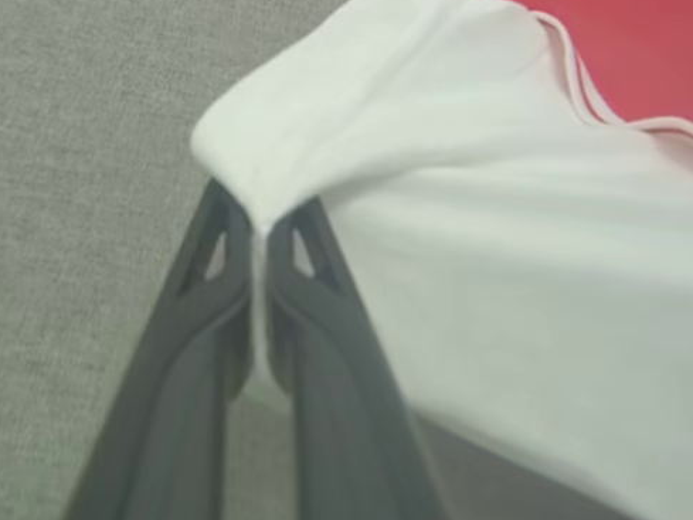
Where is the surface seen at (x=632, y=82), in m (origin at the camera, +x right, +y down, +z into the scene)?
(0.105, -0.066, 0.257)

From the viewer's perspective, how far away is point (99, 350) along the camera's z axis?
0.172 meters

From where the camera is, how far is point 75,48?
0.225m

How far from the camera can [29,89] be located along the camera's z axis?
0.209 m

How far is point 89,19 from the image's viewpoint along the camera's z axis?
23.5 cm

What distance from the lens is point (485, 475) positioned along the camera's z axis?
0.183 metres

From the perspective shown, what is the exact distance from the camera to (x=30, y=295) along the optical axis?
0.572ft

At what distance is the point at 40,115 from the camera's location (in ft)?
0.671

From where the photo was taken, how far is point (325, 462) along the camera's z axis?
0.069 metres

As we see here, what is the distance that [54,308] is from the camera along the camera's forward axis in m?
0.174
